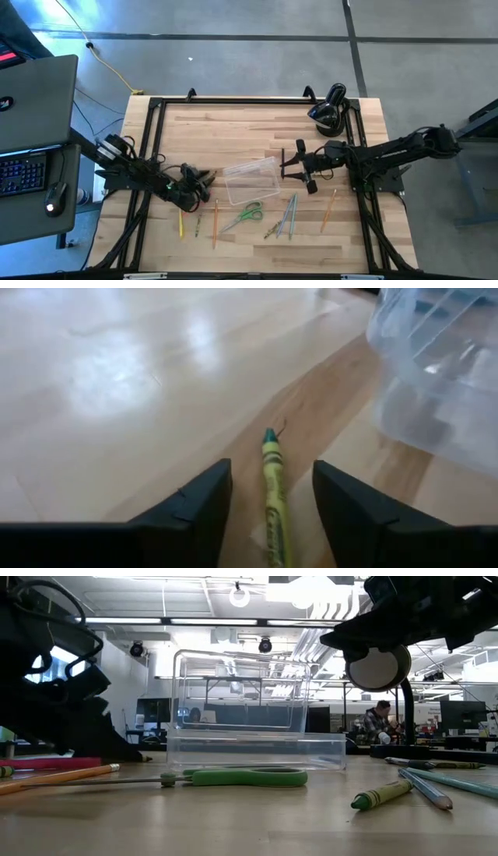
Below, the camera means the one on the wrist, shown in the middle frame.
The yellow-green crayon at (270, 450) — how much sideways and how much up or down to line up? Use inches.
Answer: Lining the jaws up with the yellow-green crayon at (270, 450) requires a translation of 0.0 inches to the left and 0.4 inches up.
